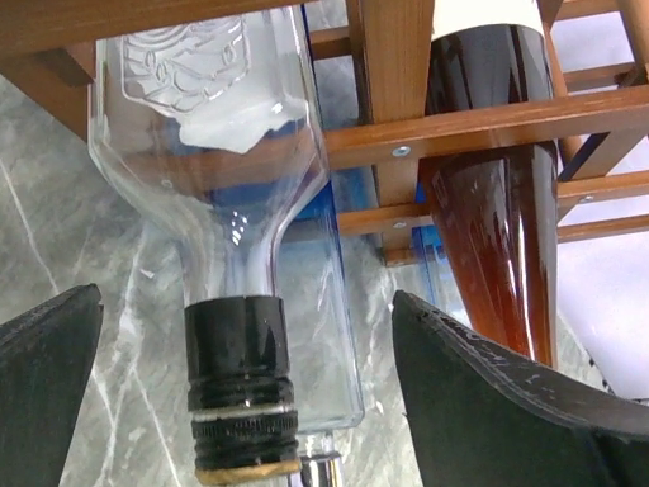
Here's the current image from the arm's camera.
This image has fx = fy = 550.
Pixel (590, 52) is less than 800 millimeters from camera, true?
yes
How much distance separates the camera from pixel (555, 439), in mm? Digits only.
68
Let me know the depth of pixel (612, 181). [mm] Digits only.
314
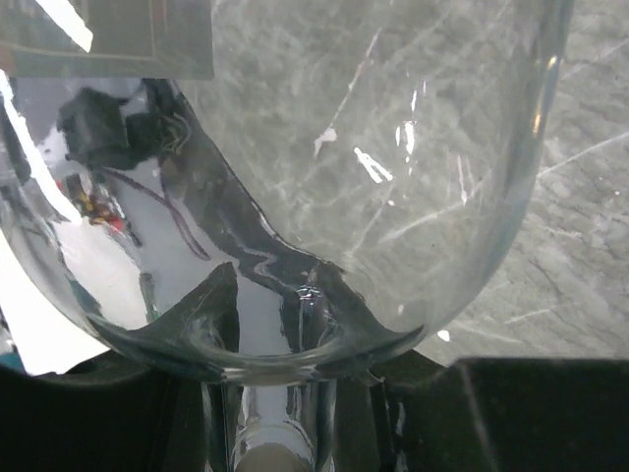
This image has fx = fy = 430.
Pixel (134, 390) is less than 33 millimeters from camera, true?
no
How much distance separates the camera from pixel (587, 238), in mm? Digits only.
236
Let me know the depth of pixel (597, 185). [mm] Digits only.
226
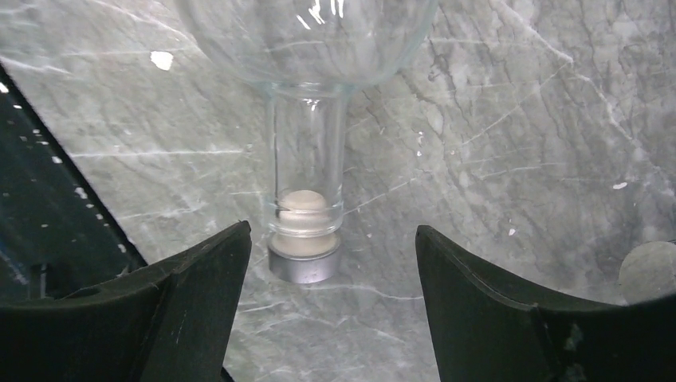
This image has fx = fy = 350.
Pixel (518, 256) is less than 91 millimeters from camera, true?
no
How much distance separates the camera from pixel (579, 239), in mm? Digits only.
215
Let me know the depth of pixel (571, 181). [mm] Digits only.
202
